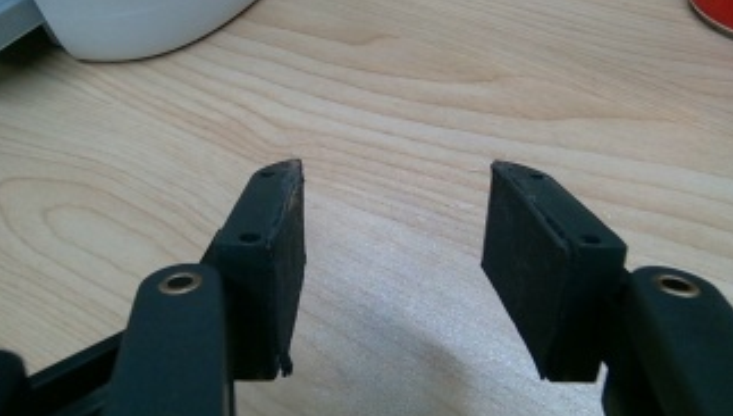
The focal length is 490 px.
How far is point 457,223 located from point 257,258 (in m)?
0.087

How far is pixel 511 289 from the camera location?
93 millimetres

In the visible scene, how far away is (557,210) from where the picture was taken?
8.2 cm

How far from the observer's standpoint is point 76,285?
5.20 inches

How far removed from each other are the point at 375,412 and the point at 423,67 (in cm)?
12.7

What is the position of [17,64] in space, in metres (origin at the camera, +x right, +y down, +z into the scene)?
(-0.136, -0.055, 0.184)

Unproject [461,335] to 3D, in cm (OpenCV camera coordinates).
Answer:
(2.4, 3.2, 12.8)

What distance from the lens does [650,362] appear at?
6.3 cm

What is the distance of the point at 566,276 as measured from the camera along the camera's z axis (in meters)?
0.074

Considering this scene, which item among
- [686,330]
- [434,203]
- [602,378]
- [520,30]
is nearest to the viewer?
[686,330]

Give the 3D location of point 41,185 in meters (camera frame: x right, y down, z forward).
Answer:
(-0.102, -0.007, 0.151)

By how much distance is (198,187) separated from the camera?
0.152 meters

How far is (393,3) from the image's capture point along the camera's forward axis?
0.215m

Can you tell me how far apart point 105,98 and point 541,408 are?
170mm

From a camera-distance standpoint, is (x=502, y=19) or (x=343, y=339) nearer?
(x=343, y=339)

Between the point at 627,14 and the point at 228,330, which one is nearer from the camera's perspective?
the point at 228,330

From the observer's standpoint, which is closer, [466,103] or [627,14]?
[466,103]

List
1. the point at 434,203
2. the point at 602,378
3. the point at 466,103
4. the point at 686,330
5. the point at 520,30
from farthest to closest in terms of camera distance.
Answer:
the point at 520,30 → the point at 466,103 → the point at 434,203 → the point at 602,378 → the point at 686,330

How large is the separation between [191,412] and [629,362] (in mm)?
59

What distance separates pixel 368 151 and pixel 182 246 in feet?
0.214

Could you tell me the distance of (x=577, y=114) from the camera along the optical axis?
0.578ft

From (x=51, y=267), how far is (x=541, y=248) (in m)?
0.128

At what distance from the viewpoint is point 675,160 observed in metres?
0.165
